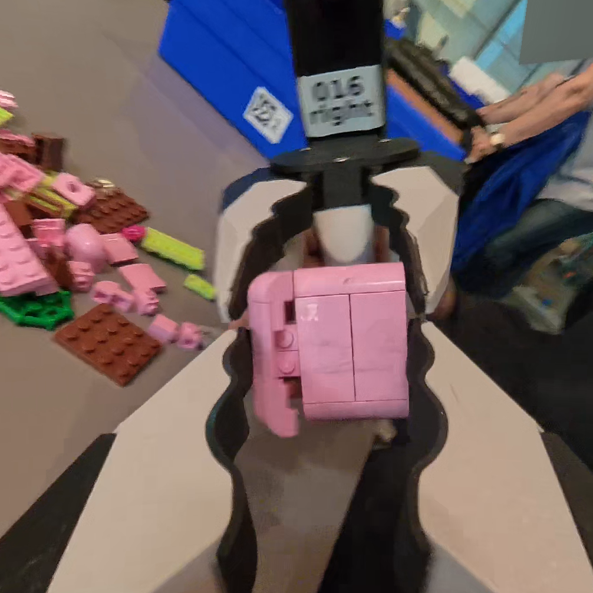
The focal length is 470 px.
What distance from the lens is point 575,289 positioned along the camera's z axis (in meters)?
4.319

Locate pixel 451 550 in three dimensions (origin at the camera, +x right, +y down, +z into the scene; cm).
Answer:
(2.3, 3.8, 6.3)

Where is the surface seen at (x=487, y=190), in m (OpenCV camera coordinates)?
(0.723, -0.370, 1.806)

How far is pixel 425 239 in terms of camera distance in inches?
5.64

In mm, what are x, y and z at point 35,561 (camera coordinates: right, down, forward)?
(-37, 38, 65)

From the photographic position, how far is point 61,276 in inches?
8.22

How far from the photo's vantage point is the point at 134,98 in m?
0.412

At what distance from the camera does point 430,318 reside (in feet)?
0.999

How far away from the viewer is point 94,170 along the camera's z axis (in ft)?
0.991

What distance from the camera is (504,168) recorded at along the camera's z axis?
1802 millimetres

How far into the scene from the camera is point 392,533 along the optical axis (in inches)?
7.81

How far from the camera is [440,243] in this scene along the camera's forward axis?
14.7cm
